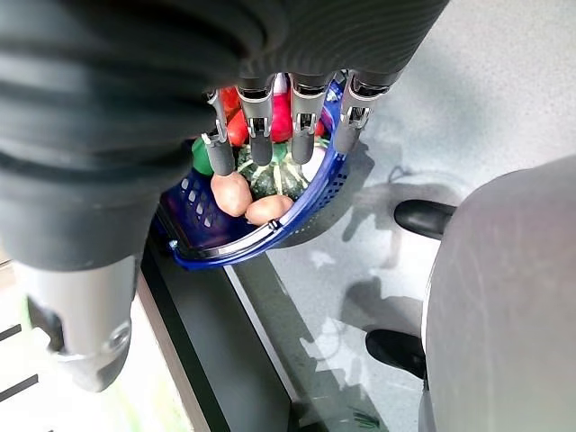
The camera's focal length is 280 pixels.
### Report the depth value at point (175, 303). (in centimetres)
37.4 centimetres

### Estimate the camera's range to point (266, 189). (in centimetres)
54.3 centimetres

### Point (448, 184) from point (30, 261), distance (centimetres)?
69.8 centimetres

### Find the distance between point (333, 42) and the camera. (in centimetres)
6.8 centimetres

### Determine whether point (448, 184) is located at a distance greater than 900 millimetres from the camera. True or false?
false

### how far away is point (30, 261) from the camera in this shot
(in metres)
0.045 metres

